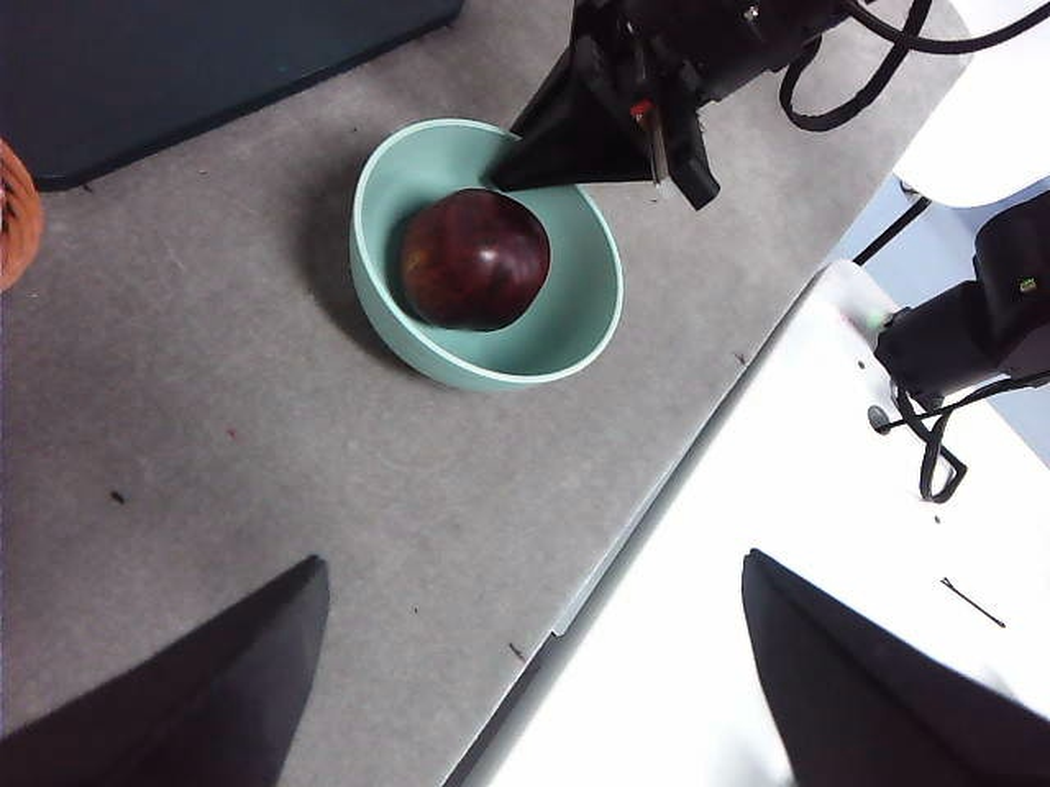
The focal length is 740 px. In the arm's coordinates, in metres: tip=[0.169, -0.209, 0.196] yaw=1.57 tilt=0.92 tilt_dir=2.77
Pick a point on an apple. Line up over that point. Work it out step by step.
Apple: pixel (476, 253)
Spot straight below the gripper: (327, 688)
Gap right in the image ≈ 0.026 m
Gap up in the image ≈ 0.154 m
Image right, in the arm's axes = (cos(yaw), sin(yaw)) = (cos(1.57), sin(1.57)) = (0.001, 1.000)
Image up, in the arm's axes = (-sin(yaw), cos(yaw)) = (-1.000, 0.001)
Move = gap right · image right + gap up · image up = 0.026 · (0.001, 1.000) + 0.154 · (-1.000, 0.001) = (-0.154, 0.026) m
New position = tip + move = (0.169, -0.209) + (-0.154, 0.026) = (0.015, -0.183) m
Length of the move = √((-0.154)² + 0.026²) = 0.156 m
Lined up already (within 0.02 m)? 0.156 ≥ 0.02, so no
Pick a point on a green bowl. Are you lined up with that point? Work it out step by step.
Green bowl: pixel (432, 159)
Spot straight below the gripper: (327, 688)
Gap right in the image ≈ 0.010 m
Gap up in the image ≈ 0.213 m
Image right, in the arm's axes = (cos(yaw), sin(yaw)) = (cos(1.57), sin(1.57)) = (0.001, 1.000)
Image up, in the arm's axes = (-sin(yaw), cos(yaw)) = (-1.000, 0.001)
Move = gap right · image right + gap up · image up = 0.010 · (0.001, 1.000) + 0.213 · (-1.000, 0.001) = (-0.213, 0.010) m
New position = tip + move = (0.169, -0.209) + (-0.213, 0.010) = (-0.044, -0.199) m
Length of the move = √((-0.213)² + 0.010²) = 0.213 m
Lined up (within 0.02 m)? 0.213 ≥ 0.02, so no
